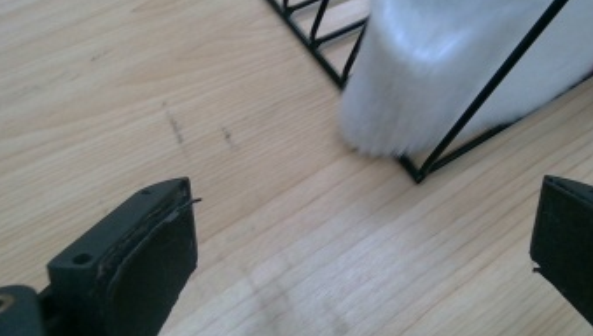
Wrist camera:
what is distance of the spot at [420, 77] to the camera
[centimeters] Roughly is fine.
13
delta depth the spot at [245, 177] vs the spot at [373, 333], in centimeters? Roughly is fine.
4
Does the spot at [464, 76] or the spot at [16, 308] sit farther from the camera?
spot at [464, 76]
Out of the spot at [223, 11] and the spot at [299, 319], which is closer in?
spot at [299, 319]
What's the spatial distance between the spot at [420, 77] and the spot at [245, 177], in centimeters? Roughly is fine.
9
